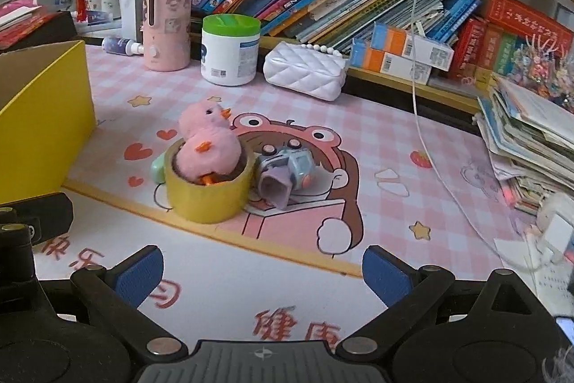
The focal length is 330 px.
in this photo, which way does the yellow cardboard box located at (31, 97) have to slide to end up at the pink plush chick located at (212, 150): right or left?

right

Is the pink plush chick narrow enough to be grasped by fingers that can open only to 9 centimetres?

yes

